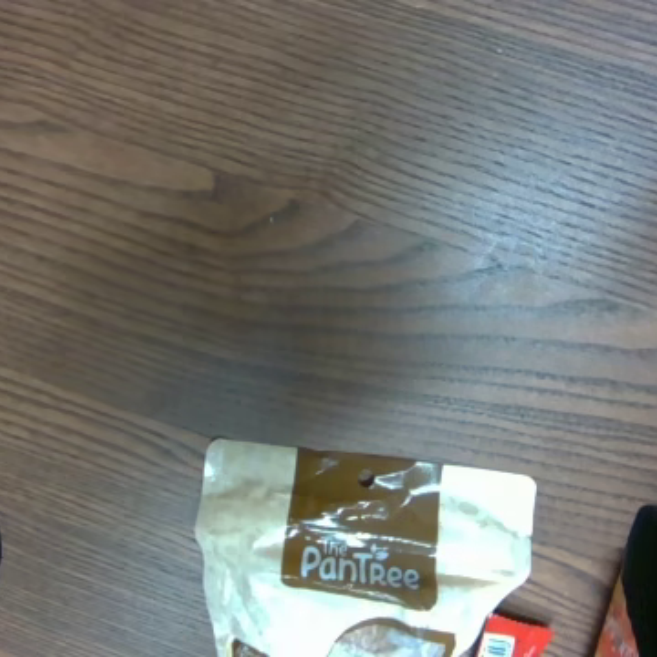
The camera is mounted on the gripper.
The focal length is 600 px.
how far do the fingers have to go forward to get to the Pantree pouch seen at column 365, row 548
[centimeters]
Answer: Around 12.9 centimeters.
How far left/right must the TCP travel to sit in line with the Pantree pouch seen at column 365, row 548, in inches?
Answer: 1.2 inches to the right.
